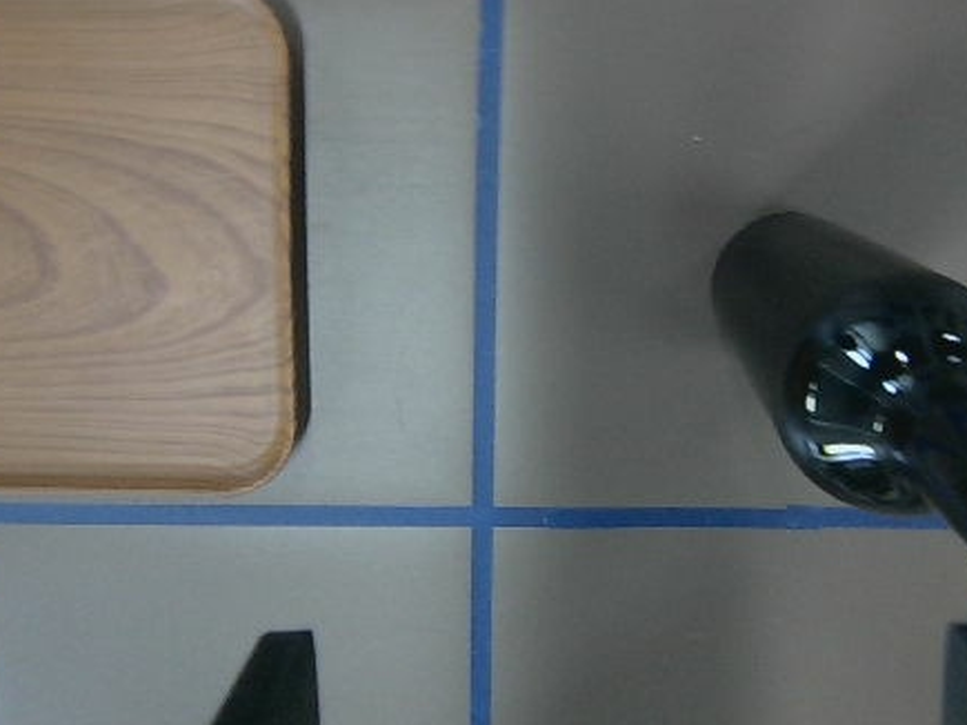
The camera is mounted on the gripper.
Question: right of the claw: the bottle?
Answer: yes

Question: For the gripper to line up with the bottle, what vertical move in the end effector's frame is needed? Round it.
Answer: Target offset 2 cm up.

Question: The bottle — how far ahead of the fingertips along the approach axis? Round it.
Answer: 13 cm in the pointing direction.

